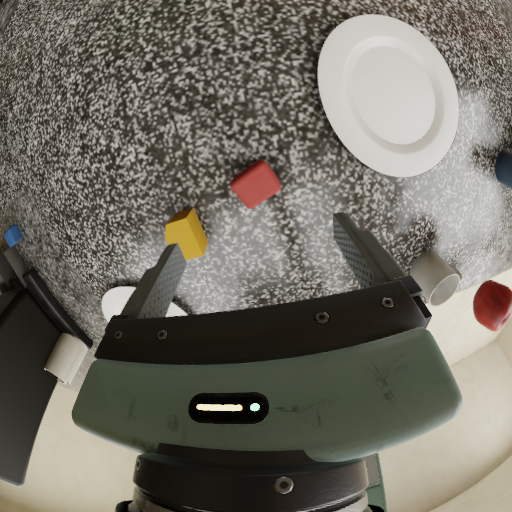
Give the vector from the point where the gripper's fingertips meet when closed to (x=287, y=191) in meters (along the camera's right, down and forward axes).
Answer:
(0.050, -0.090, 0.179)

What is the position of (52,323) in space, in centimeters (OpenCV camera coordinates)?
(-68.2, 22.6, 48.2)

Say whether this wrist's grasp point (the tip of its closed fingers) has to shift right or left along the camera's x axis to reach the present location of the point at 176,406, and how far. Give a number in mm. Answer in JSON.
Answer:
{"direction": "left", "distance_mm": 19}

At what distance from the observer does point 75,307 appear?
509mm

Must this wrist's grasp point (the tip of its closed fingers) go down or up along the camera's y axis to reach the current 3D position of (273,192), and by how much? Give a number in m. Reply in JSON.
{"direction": "up", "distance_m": 0.076}

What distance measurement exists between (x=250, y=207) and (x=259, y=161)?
6.7 cm

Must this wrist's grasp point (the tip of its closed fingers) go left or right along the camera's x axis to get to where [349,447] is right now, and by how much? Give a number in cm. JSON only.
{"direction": "right", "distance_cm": 1.9}

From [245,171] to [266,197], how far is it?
0.047 meters

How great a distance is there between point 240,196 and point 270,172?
0.053 m

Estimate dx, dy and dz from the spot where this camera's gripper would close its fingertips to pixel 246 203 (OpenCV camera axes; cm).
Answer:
(-1.3, -6.3, 15.0)

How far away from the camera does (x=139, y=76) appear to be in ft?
0.716

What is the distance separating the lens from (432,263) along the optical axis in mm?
354

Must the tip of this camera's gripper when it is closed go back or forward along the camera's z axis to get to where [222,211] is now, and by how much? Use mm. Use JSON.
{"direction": "forward", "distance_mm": 198}

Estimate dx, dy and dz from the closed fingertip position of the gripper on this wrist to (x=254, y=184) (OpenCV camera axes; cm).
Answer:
(-0.1, -8.6, 13.4)

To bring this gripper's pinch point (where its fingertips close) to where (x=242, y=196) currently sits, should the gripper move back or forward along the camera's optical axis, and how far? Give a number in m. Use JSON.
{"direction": "forward", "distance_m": 0.144}

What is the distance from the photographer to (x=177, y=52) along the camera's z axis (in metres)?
0.203

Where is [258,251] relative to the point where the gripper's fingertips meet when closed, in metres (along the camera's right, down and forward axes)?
(0.005, 0.003, 0.241)

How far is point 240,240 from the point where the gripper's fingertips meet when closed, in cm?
23.1

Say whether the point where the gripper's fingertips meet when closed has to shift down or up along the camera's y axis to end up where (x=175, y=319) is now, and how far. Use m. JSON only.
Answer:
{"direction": "down", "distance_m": 0.033}

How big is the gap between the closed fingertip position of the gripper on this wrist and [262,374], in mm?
113
